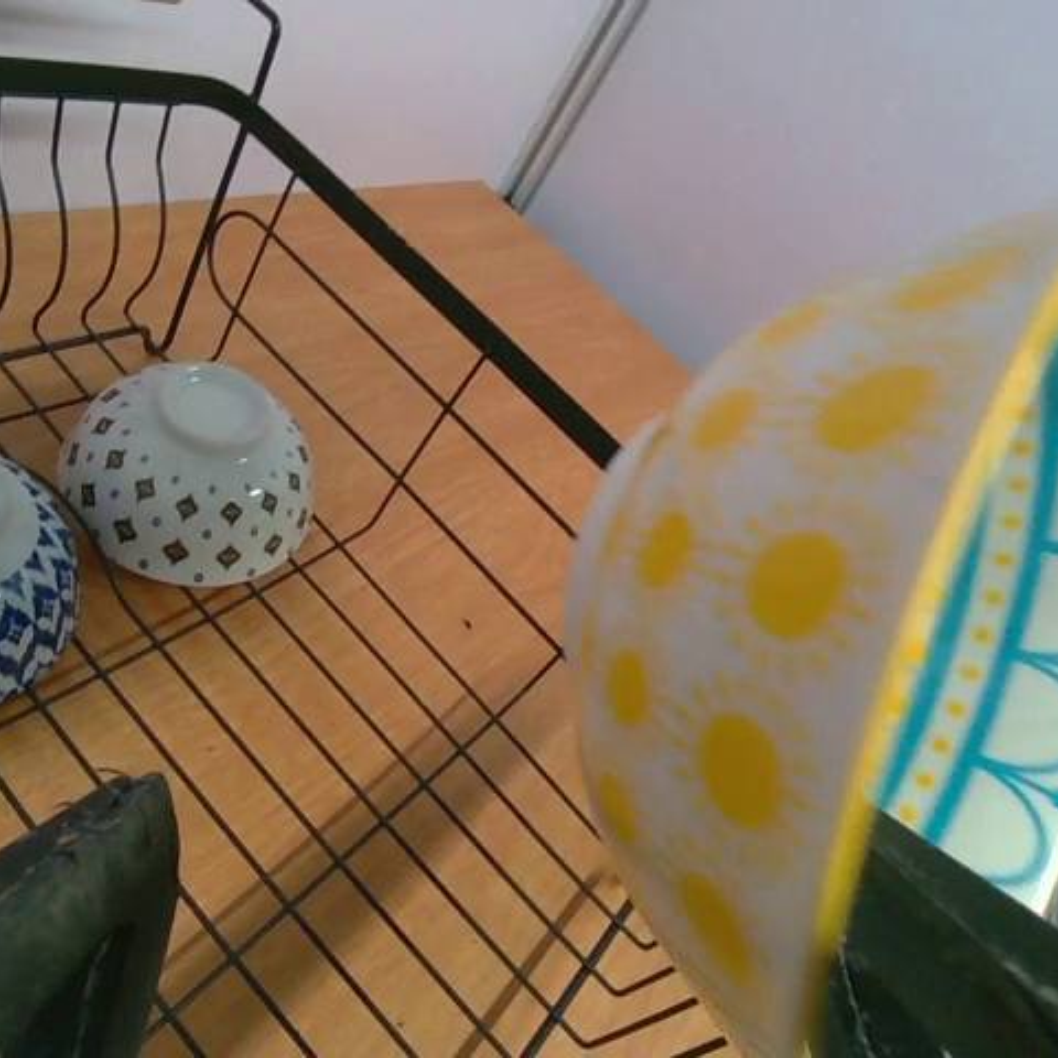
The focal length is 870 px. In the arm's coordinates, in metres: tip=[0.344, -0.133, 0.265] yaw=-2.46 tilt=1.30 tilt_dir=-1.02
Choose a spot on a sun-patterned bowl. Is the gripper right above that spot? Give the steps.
Sun-patterned bowl: pixel (865, 578)
Spot straight below the gripper: below the image
Error right in the image ≈ 0.011 m
Error up in the image ≈ 0.003 m
Image right, in the arm's axes = (cos(yaw), sin(yaw)) = (cos(-2.46), sin(-2.46)) = (-0.777, -0.630)
Image up, in the arm's axes = (-sin(yaw), cos(yaw)) = (0.630, -0.777)
Move = error right * image right + error up * image up = 0.011 * (-0.777, -0.630) + 0.003 * (0.630, -0.777) = (-0.007, -0.009) m
New position = tip + move = (0.344, -0.133) + (-0.007, -0.009) = (0.337, -0.142) m
Length of the move = sqrt((-0.007)^2 + (-0.009)^2) = 0.011 m
Lined up (within 0.02 m)? 0.011 < 0.02, so yes
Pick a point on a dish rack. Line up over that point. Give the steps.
Dish rack: pixel (347, 715)
Spot straight below the gripper: below the image
Error right in the image ≈ 0.052 m
Error up in the image ≈ 0.182 m
Image right, in the arm's axes = (cos(yaw), sin(yaw)) = (cos(-2.46), sin(-2.46)) = (-0.777, -0.630)
Image up, in the arm's axes = (-sin(yaw), cos(yaw)) = (0.630, -0.777)
Move = error right * image right + error up * image up = 0.052 * (-0.777, -0.630) + 0.182 * (0.630, -0.777) = (0.074, -0.174) m
New position = tip + move = (0.344, -0.133) + (0.074, -0.174) = (0.418, -0.307) m
Length of the move = sqrt(0.074^2 + (-0.174)^2) = 0.189 m
Lined up before the move (within 0.02 m)? 0.189 >= 0.02, so no
